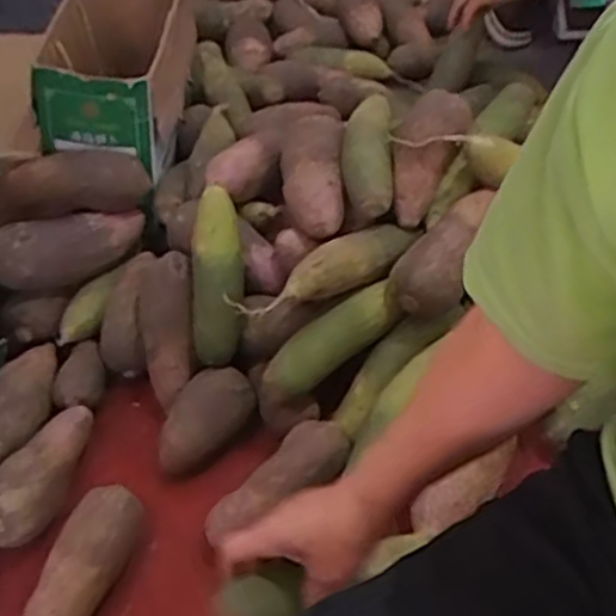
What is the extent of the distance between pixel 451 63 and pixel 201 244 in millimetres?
661

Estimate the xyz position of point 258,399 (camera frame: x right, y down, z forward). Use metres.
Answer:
(-0.054, 0.100, 0.859)

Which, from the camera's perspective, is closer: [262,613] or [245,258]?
[262,613]

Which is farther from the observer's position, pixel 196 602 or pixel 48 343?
pixel 48 343

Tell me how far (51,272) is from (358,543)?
0.565 m

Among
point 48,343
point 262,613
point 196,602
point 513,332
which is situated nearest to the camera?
point 513,332

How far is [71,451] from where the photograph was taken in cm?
80.1

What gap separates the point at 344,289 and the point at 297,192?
118mm

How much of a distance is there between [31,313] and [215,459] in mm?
299

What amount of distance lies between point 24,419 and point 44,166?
0.988 feet

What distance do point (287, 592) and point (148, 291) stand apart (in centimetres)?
41.8

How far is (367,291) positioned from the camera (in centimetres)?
84.6

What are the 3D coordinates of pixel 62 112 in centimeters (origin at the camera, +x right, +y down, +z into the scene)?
(-29.5, -23.5, 94.3)

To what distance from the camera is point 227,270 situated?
843 millimetres

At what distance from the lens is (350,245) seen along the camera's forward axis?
82.7 cm

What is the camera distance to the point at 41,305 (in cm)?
94.4

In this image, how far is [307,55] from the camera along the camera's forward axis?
4.613ft

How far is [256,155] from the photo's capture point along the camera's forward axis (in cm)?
94.3

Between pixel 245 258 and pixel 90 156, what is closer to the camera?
pixel 245 258

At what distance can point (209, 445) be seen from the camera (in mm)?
814

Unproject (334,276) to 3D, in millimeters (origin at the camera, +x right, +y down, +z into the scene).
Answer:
(27, -32, 800)

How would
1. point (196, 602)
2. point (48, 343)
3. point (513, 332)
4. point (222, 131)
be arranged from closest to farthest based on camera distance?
point (513, 332)
point (196, 602)
point (48, 343)
point (222, 131)

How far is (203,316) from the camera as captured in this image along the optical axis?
824 mm
